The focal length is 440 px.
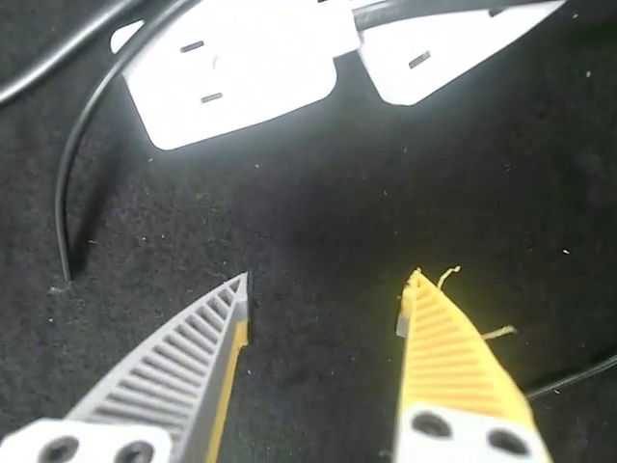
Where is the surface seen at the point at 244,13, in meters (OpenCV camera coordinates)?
(-0.012, -0.049, 0.101)

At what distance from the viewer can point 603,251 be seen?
15.0 cm

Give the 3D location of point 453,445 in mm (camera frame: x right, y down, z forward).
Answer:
(25, 35, 70)

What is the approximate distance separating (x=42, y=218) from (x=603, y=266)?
188mm

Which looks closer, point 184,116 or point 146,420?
point 146,420

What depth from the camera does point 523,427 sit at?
0.242ft

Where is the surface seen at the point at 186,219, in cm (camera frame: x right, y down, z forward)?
(-3.6, -0.2, 14.2)

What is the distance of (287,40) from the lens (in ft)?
0.338

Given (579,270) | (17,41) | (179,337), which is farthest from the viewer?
(579,270)

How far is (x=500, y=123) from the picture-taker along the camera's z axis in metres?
0.136

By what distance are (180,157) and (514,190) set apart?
107mm

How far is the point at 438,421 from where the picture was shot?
75 mm

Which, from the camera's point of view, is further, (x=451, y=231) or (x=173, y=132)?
(x=451, y=231)

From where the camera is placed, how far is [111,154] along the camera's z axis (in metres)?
0.136

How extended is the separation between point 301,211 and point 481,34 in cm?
7.0

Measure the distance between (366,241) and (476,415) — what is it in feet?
0.251

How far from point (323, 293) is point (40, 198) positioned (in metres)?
0.097

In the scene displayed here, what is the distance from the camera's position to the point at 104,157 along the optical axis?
5.35 inches

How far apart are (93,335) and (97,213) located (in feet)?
0.149

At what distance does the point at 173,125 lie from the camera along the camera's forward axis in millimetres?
112

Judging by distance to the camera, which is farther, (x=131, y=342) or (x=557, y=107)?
(x=131, y=342)

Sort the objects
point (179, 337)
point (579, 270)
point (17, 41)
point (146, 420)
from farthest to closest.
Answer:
point (579, 270), point (17, 41), point (179, 337), point (146, 420)

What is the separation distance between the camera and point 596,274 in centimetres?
15.3
